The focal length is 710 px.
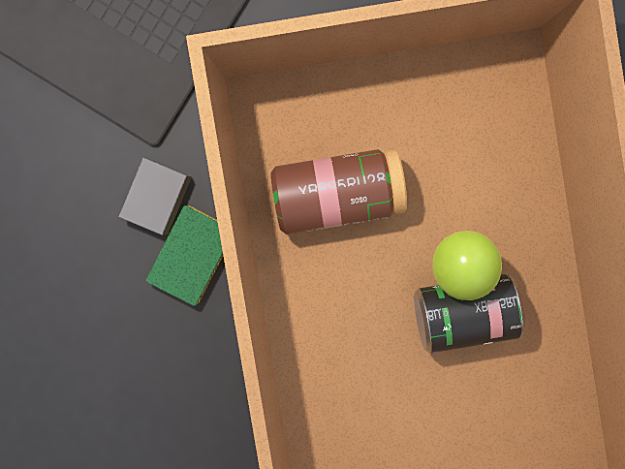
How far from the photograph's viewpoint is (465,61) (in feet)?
2.717

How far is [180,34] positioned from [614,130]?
1.586 ft

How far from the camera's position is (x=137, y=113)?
824mm

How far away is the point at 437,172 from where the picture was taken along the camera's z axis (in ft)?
2.733

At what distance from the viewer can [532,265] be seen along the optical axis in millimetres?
836

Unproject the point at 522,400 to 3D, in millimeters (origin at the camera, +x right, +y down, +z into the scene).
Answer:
(251, 198, 842)

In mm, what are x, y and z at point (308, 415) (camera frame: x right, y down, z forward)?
(-5, 215, 845)

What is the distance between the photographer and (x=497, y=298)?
2.518 ft

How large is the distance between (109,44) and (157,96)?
81 mm

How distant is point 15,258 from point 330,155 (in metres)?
0.391

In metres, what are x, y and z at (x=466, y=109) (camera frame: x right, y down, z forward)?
(0.181, -0.147, 0.830)

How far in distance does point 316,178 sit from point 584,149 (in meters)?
0.289

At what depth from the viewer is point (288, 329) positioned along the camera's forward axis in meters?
0.841

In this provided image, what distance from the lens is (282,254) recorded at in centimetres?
83.8

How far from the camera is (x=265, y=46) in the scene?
704mm

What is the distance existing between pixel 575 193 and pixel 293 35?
37.1 cm

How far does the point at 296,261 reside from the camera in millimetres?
838
